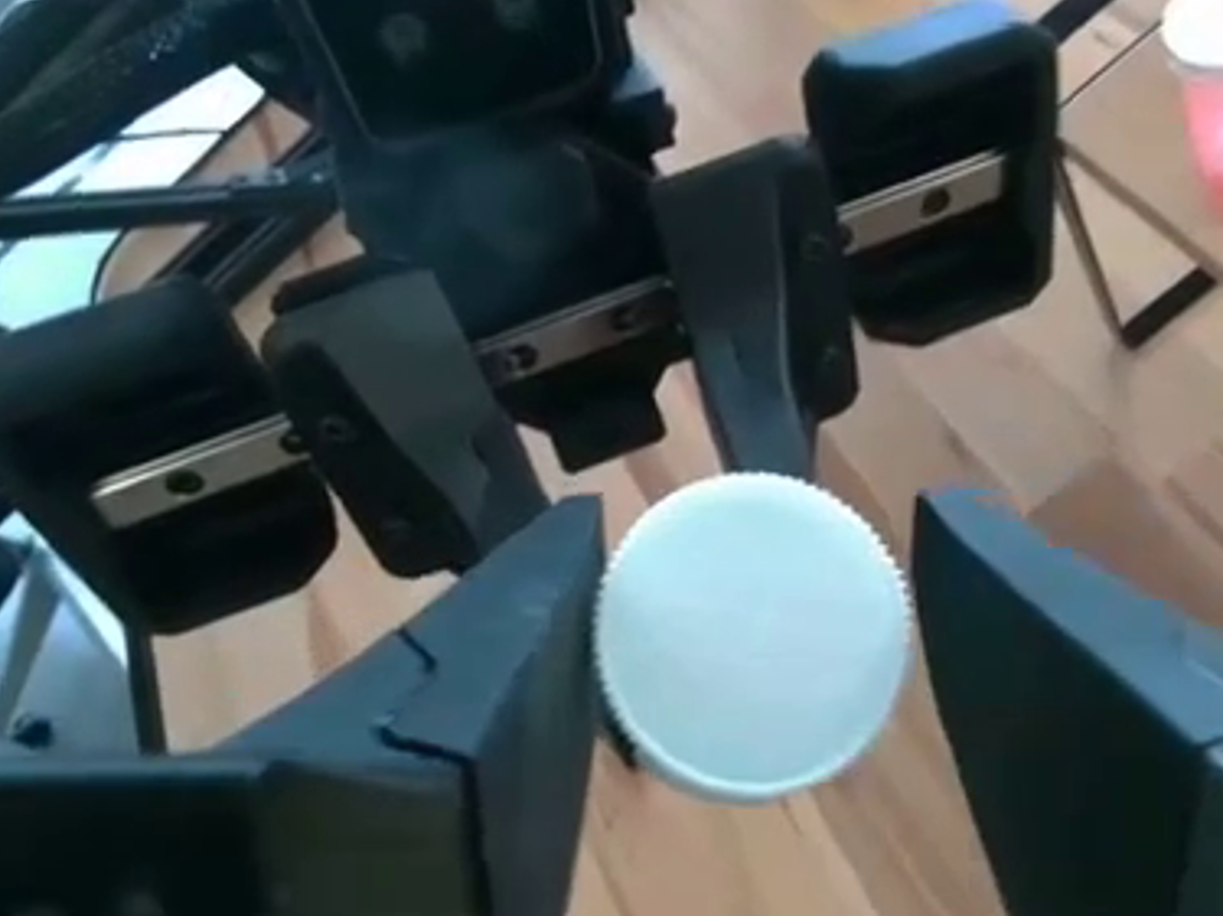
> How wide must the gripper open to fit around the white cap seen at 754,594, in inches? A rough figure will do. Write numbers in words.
one inch
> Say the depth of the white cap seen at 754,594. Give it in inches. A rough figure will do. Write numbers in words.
four inches
